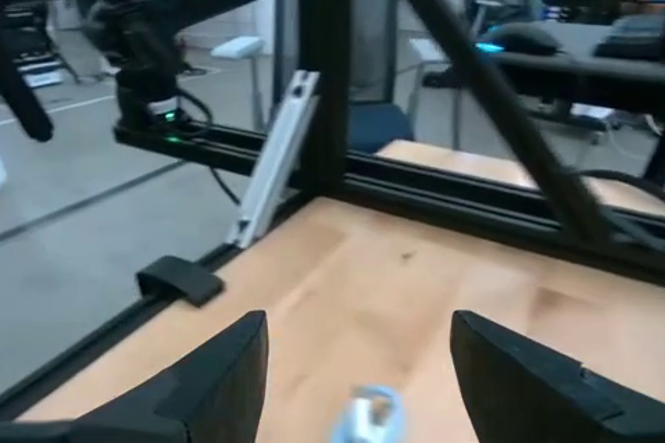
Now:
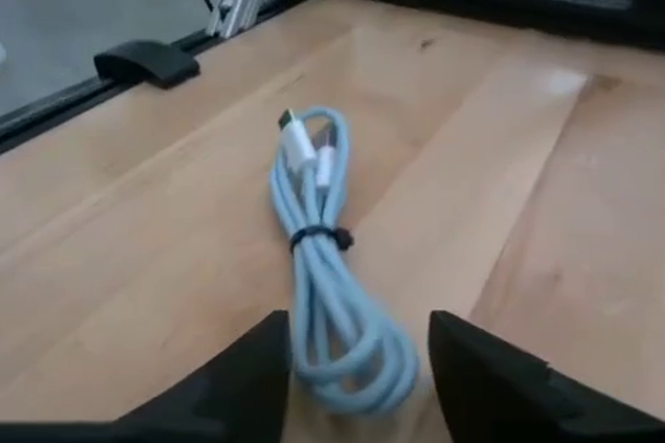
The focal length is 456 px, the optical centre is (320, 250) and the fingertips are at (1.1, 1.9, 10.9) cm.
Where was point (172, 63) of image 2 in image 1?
[201, 282]
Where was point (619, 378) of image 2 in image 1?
out of view
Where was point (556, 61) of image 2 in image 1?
[510, 274]
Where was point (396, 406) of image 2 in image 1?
out of view
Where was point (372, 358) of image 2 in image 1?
out of view
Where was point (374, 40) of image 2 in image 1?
[365, 252]
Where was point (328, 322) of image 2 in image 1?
out of view
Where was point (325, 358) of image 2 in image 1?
out of view
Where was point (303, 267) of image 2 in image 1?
out of view
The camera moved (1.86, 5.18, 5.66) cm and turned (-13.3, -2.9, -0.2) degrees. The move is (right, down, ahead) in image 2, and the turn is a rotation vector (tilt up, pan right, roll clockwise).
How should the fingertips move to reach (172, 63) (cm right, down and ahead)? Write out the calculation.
Match in image 1: (201, 282)
Lens distortion: small
Corrected for the turn = (201, 282) rotated by (13.3, 2.9, 0.2) degrees = (224, 175)
Disparity in y = 175 - 63 = 112 px
Pixels from centre = 175 - 250 = -75 px
Depth = (focal length × move down - pixels from centre × move ahead) / disparity = (456 × 5.18 - (-75) × 5.66) / 112 = (2362.08 - (-424.5)) / 112 = 2786.58 / 112 = 24.9 cm
Right of the camera = (x - centre x) × depth / focal length = (172 - 320) × 24.9 / 456 = -8.1 cm
Down from the camera = (y - centre y) × depth / focal length = (63 - 250) × 24.9 / 456 = -10.2 cm
Offset = (right, down, depth) - fingertips = (-8.1, -10.2, 24.9) - (1.1, 1.9, 10.9) = (-9.2, -12.1, 14.0) cm
Between the fingers? no
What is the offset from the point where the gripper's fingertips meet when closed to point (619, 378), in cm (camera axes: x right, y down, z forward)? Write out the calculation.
Match in image 1: out of view, so can't triangulate
Estimated depth ≈ 11.9 cm
Right of the camera = (x - centre x) × depth / focal length = (619 - 320) × 11.9 / 456 = 7.8 cm
Down from the camera = (y - centre y) × depth / focal length = (378 - 250) × 11.9 / 456 = 3.3 cm
Offset = (right, down, depth) - fingertips = (7.8, 3.3, 11.9) - (1.1, 1.9, 10.9) = (6.7, 1.4, 1.0) cm
Between the fingers? no
